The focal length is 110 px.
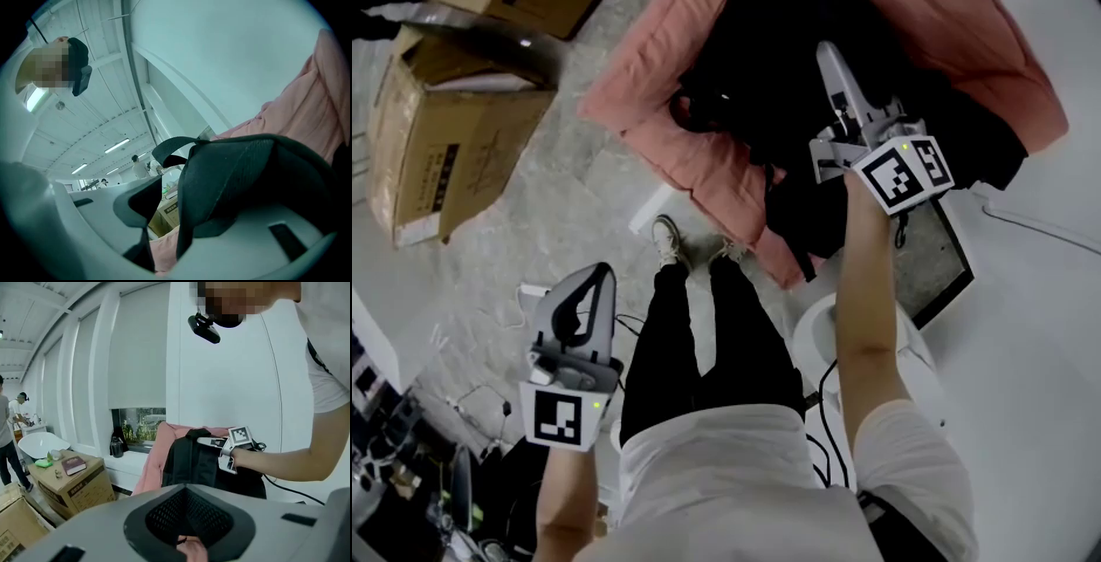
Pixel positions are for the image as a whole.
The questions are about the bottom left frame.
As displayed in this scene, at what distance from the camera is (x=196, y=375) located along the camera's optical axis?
721mm

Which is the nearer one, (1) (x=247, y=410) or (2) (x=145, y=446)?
(1) (x=247, y=410)

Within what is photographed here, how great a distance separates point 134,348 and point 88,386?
2.103ft

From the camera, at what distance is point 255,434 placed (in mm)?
670

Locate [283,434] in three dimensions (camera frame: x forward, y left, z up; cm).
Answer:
(60.3, -83.5, -8.8)

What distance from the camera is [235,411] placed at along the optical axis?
687 millimetres

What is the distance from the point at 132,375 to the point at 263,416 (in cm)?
125.4

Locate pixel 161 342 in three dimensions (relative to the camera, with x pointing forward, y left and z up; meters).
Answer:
(0.939, 0.136, 0.783)

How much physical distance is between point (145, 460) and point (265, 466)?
3.690 ft

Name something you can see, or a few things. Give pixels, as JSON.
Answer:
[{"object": "white tub", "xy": [41, 445]}]

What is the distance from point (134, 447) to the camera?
141.6cm

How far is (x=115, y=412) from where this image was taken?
1342 mm

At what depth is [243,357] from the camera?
0.609 meters

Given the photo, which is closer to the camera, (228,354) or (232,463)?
(232,463)

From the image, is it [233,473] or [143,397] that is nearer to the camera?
[233,473]

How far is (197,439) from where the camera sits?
428mm

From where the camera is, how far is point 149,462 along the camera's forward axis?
2.010 feet

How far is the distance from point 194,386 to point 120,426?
119.2 cm
